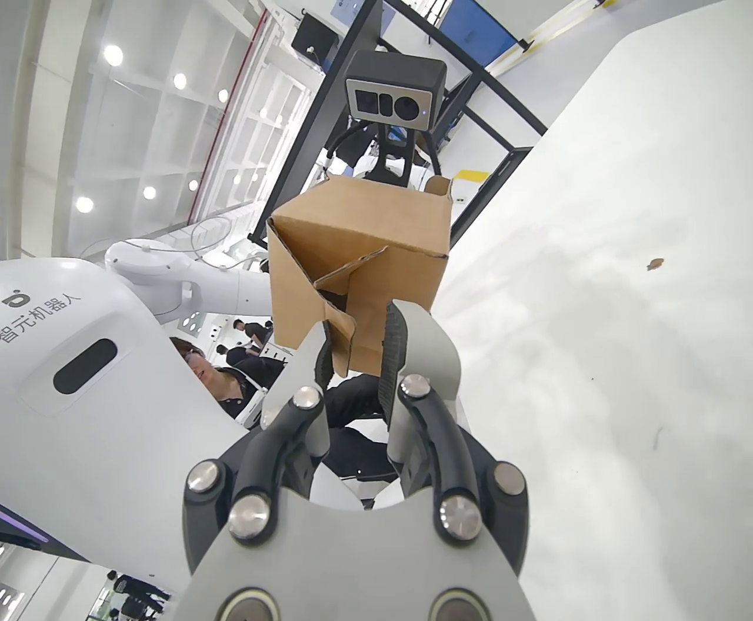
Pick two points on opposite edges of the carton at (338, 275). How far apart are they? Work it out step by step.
True size ≈ 9.1 cm
Opposite edges: (270, 275), (442, 276)
Apparent size = sqrt((442 - 270)^2 + (276 - 275)^2) = 172 px
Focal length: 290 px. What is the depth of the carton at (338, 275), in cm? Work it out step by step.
Distance = focal length * true size / apparent size = 290 * 9.1 / 172 = 15.3 cm
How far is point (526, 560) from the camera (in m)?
0.219
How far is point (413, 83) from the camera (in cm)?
18.2
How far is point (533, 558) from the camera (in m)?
0.216
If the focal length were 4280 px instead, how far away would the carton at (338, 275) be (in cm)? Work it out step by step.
Distance = focal length * true size / apparent size = 4280 * 9.1 / 172 = 226.4 cm
